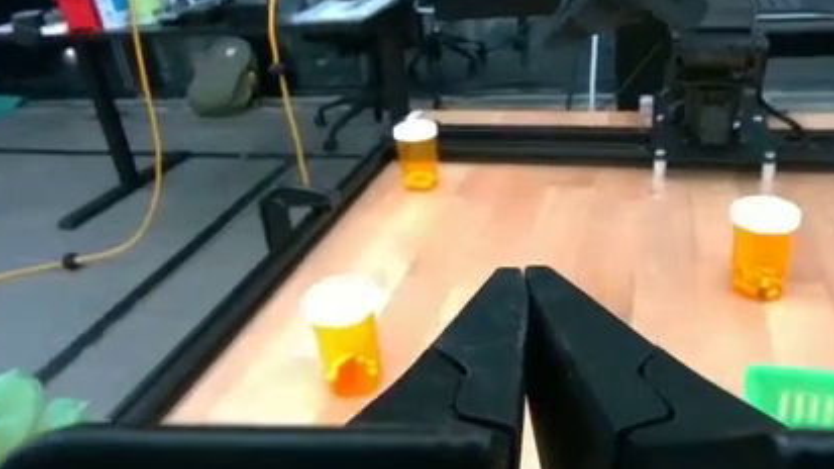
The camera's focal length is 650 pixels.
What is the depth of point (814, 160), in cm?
66.2
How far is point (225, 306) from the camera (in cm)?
50.3
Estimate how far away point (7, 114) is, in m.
4.436
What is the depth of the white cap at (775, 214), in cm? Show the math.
Physical size ≈ 4.8 cm
Opposite edges: (730, 214), (800, 214)
Size in the image = 800 - 730 = 70 px
Depth = focal length · physical size / size in the image = 650 · 4.8 / 70 = 44.6 cm
